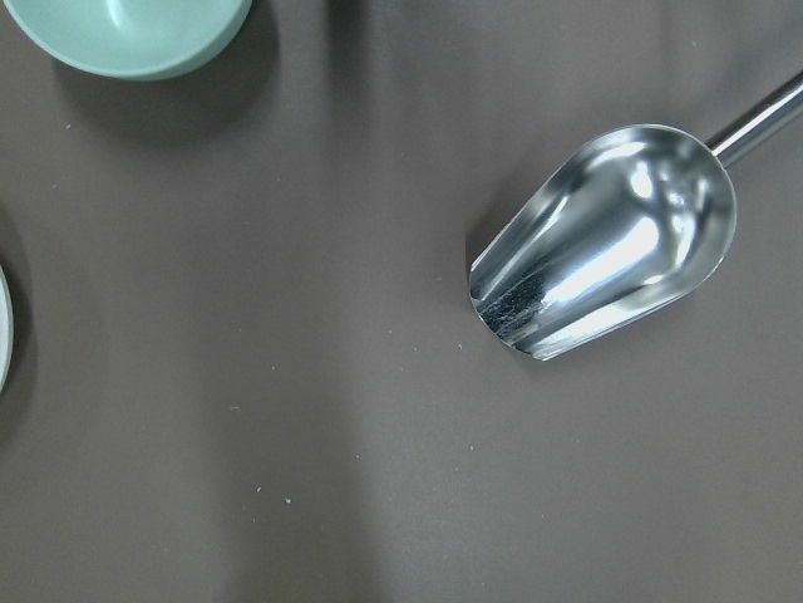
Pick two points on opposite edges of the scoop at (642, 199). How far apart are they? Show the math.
Actual span ≈ 9.6 cm
Edges: (610, 134), (689, 292)
Apparent span = √((689 - 610)² + (292 - 134)²) = 177 px
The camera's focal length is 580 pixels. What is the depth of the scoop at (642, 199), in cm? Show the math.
Distance from the camera = focal length × actual span / apparent span = 580 × 9.6 / 177 = 31.5 cm
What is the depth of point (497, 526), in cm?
35.8
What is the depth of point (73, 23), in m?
0.32
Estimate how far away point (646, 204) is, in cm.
32.2
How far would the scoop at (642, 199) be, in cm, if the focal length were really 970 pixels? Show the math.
Distance from the camera = focal length × actual span / apparent span = 970 × 9.6 / 177 = 52.6 cm
